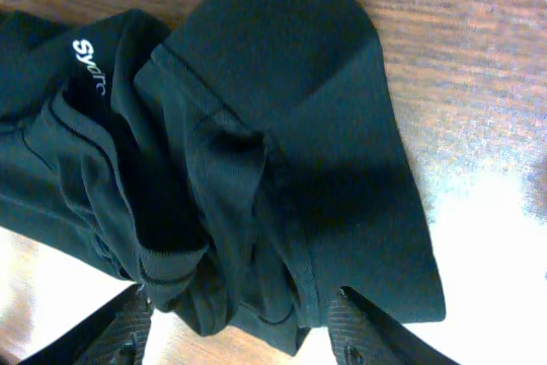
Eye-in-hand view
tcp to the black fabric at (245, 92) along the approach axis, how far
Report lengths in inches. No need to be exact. about 3 inches
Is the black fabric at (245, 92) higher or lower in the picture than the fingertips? higher
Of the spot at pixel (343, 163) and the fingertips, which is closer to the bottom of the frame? the fingertips
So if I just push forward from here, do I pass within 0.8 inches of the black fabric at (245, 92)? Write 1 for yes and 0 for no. 0
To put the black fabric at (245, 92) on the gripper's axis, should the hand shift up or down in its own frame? up
